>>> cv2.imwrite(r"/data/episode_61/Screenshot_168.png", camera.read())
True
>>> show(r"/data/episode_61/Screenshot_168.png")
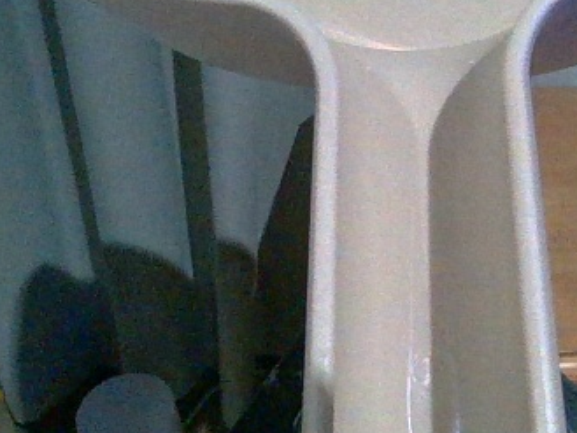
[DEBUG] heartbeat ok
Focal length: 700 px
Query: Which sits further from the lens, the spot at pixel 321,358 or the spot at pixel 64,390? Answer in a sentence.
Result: The spot at pixel 64,390 lies farther out.
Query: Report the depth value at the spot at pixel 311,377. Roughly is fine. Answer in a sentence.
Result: I'd say 3 inches.
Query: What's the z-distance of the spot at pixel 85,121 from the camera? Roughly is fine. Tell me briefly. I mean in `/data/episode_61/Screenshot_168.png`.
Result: 30 inches, roughly.
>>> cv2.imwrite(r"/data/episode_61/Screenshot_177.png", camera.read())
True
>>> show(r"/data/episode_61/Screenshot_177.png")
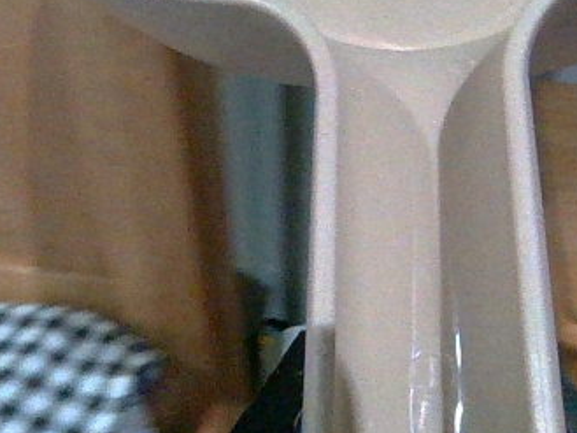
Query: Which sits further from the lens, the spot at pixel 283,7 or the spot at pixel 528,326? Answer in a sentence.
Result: I think the spot at pixel 283,7.
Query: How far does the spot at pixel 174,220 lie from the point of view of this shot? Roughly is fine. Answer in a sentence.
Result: Its depth is about 17 inches.
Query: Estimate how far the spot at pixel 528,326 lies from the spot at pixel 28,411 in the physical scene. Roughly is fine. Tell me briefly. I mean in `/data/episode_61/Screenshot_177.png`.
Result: Roughly 16 inches in a straight line.
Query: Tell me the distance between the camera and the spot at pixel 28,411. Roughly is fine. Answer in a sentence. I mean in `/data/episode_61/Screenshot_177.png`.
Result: It's about 16 inches away.
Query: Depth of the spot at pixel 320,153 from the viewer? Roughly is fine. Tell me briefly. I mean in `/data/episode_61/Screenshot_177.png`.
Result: Roughly 4 inches.
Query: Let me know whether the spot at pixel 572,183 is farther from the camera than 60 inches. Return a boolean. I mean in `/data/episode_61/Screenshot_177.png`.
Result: false
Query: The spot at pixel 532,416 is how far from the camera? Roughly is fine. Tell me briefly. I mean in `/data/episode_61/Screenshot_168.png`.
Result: 3 inches.
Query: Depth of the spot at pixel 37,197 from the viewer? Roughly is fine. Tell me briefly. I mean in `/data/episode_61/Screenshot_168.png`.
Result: 33 inches.
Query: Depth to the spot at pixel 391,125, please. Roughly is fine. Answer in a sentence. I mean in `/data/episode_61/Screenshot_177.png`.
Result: It's 5 inches away.
